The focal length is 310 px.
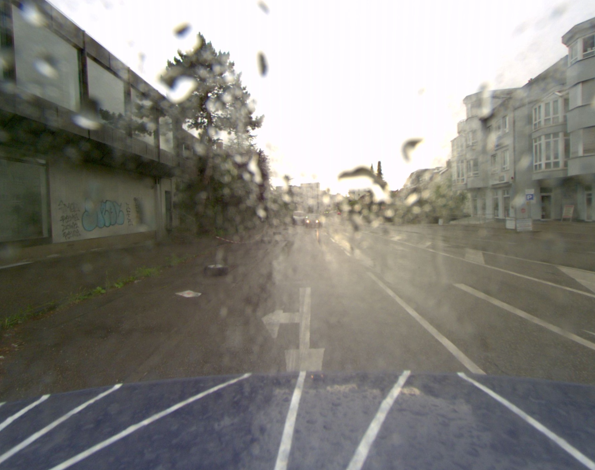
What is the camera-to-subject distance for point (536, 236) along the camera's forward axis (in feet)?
51.8

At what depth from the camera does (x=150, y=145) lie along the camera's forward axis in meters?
15.4

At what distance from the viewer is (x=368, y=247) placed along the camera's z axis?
14395mm

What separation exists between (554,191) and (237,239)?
23403 mm

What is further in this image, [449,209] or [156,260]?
[449,209]

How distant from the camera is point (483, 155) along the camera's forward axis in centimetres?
2817

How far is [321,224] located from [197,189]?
66.3 ft

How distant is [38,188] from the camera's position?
11.7 meters

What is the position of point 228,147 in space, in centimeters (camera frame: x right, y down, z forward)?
(-738, -956, 3301)

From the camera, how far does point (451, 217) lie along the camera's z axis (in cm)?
3372

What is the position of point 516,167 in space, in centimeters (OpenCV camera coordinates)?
(1690, -522, 2312)

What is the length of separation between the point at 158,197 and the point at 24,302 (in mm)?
12147

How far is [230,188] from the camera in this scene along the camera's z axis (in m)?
22.0

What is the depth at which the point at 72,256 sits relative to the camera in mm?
11104

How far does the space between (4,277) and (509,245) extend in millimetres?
17198

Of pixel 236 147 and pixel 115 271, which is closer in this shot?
pixel 115 271

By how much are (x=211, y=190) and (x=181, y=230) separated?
18.3 ft

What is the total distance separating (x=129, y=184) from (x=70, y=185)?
368 cm

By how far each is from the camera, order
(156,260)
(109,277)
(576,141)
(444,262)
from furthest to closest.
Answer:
1. (576,141)
2. (156,260)
3. (444,262)
4. (109,277)

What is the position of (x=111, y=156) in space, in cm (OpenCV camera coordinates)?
(-689, -293, 1143)

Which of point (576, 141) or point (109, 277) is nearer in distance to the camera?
point (109, 277)

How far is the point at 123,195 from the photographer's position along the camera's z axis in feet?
46.6

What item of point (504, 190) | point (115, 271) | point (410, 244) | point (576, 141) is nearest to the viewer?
point (115, 271)
